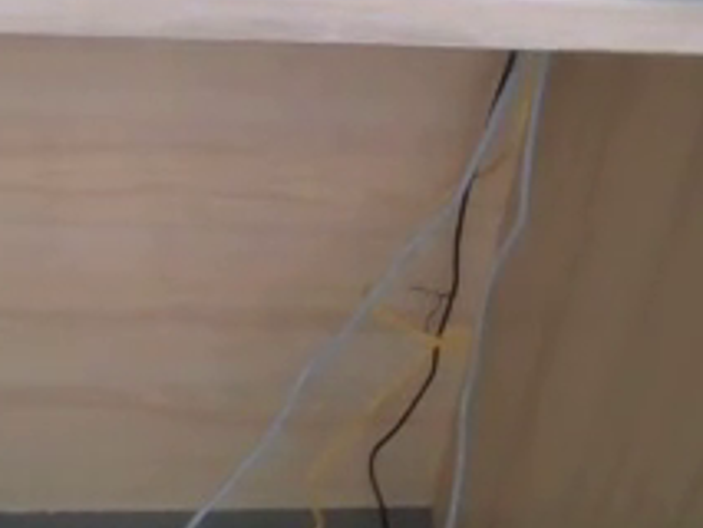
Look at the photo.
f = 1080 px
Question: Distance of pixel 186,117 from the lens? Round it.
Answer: 82 cm

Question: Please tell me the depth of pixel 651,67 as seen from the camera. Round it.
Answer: 64 cm

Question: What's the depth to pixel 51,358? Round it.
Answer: 98 cm

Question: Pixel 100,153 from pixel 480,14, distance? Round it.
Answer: 58 cm

